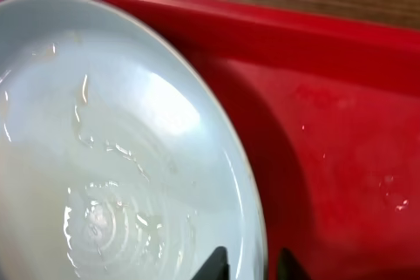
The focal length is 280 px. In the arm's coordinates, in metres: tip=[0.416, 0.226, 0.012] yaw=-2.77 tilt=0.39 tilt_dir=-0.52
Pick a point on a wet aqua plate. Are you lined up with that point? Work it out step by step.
Wet aqua plate: at (106, 174)
Where the gripper would land: (259, 246)
Error right in the picture ~ -0.074 m
Error up in the picture ~ 0.022 m
Picture right, in the arm's axes = (cos(yaw), sin(yaw)) = (cos(-2.77), sin(-2.77)) = (-0.932, -0.363)
Picture up, in the arm's axes = (-sin(yaw), cos(yaw)) = (0.363, -0.932)
Move = error right * picture right + error up * picture up = -0.074 * (-0.932, -0.363) + 0.022 * (0.363, -0.932) = (0.077, 0.006) m
Goal = tip + move = (0.416, 0.226) + (0.077, 0.006) = (0.493, 0.232) m
Distance to move = sqrt(0.077**2 + 0.006**2) = 0.077 m
Lined up (within 0.02 m)? 0.077 >= 0.02, so no
